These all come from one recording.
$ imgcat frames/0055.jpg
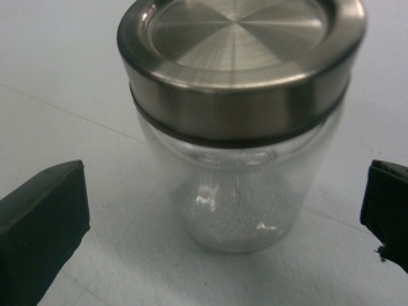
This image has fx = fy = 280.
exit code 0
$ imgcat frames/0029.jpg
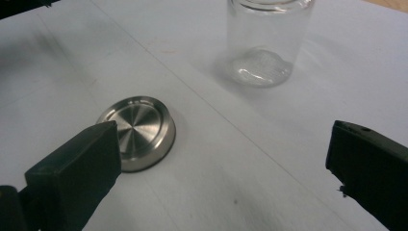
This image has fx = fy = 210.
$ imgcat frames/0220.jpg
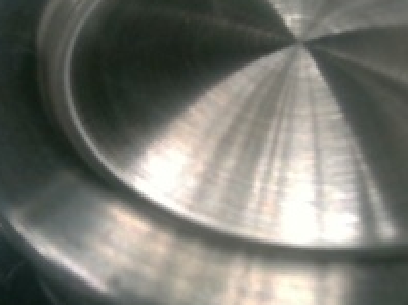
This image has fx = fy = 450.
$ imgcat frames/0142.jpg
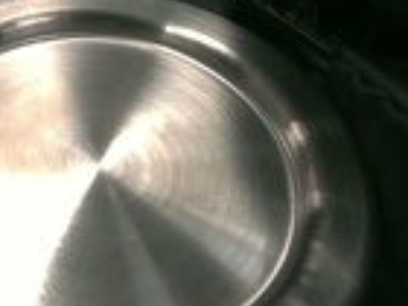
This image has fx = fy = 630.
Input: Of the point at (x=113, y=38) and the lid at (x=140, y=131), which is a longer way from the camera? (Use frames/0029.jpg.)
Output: The point at (x=113, y=38) is further.
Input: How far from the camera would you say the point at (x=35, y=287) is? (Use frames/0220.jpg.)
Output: About 3.2 in from the camera.
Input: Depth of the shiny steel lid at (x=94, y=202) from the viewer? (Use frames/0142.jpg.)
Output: Roughly 3.3 in.
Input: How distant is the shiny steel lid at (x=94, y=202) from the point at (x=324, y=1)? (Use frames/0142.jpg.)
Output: I'd say 2.7 in.
